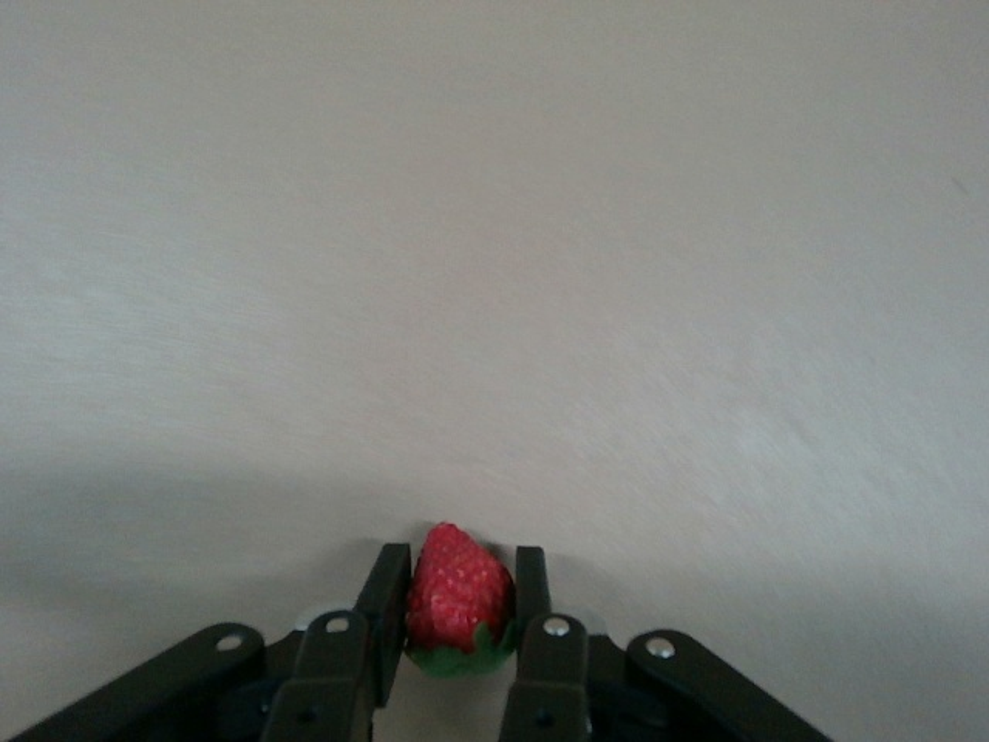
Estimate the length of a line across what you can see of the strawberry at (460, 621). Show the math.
Real size ≈ 3.4 cm
Edges: (460, 530), (460, 673)
Size in pixels = 673 - 530 = 143 px
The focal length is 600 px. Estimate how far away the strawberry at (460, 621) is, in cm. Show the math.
Depth = focal length · real size / size in pixels = 600 · 3.4 / 143 = 14.3 cm
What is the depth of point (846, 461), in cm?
18.0
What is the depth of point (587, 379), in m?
0.18
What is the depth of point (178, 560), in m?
0.17
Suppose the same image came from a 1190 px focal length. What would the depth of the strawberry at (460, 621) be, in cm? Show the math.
Depth = focal length · real size / size in pixels = 1190 · 3.4 / 143 = 28.3 cm
